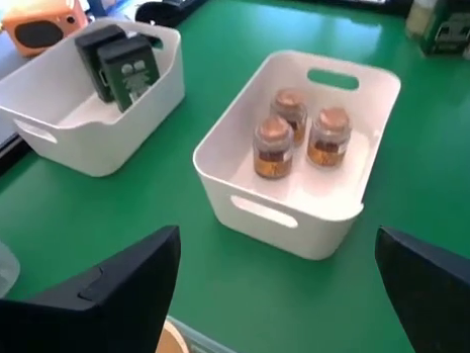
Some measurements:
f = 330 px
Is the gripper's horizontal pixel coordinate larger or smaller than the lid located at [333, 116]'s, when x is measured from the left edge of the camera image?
Smaller.
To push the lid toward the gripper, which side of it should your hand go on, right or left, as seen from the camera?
Right.
